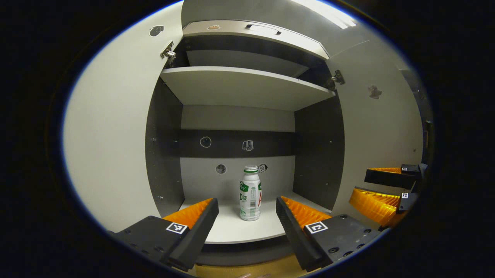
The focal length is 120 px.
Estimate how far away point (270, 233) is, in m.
0.238
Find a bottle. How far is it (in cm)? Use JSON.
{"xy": [250, 194], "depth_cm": 30.2}
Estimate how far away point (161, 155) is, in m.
0.260
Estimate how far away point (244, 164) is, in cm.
47.2
